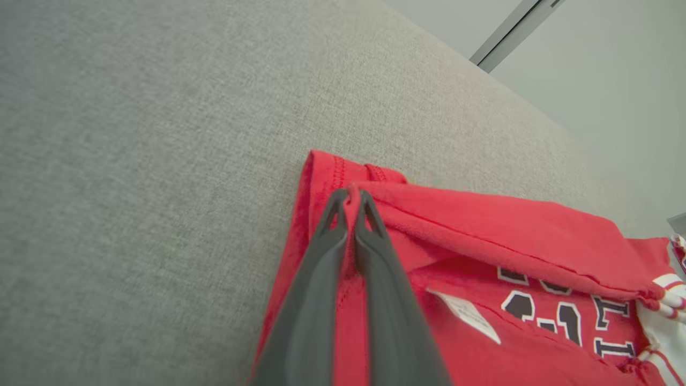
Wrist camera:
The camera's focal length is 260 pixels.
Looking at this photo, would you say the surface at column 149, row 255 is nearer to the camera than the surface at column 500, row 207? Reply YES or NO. YES.
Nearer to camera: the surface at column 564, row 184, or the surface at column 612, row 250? The surface at column 612, row 250.
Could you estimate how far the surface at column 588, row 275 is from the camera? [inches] 6.8 inches.
